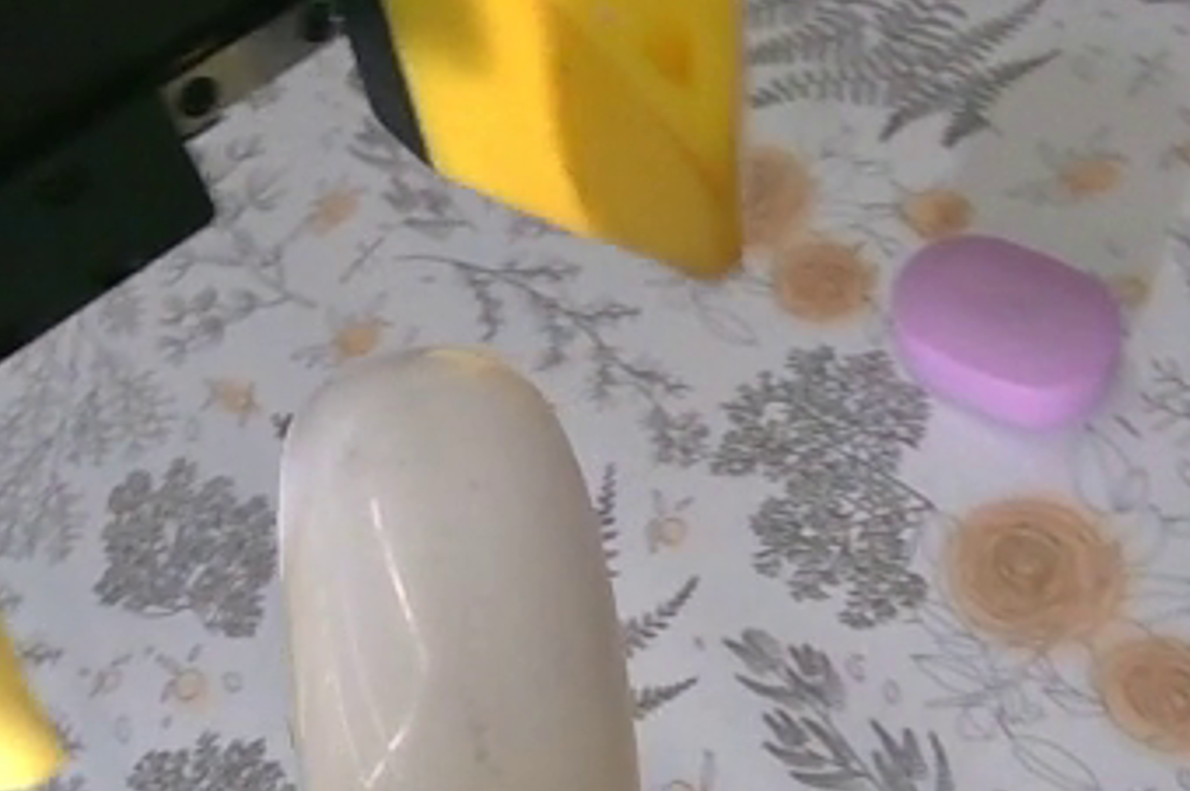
Based on real dimensions, which is larger, the lilac earbud or the glossy white egg-shaped charging case at (456, 687)?
=> the lilac earbud
Answer farther or closer: relative to the camera, which way must the lilac earbud move to reach the glossy white egg-shaped charging case at (456, 687)?
=> closer
If someone slid the lilac earbud over to the glossy white egg-shaped charging case at (456, 687), would it travel up or down in the frame?
=> down
The lilac earbud is fixed in place; which horizontal direction should the glossy white egg-shaped charging case at (456, 687) be shifted to reach it?
=> right
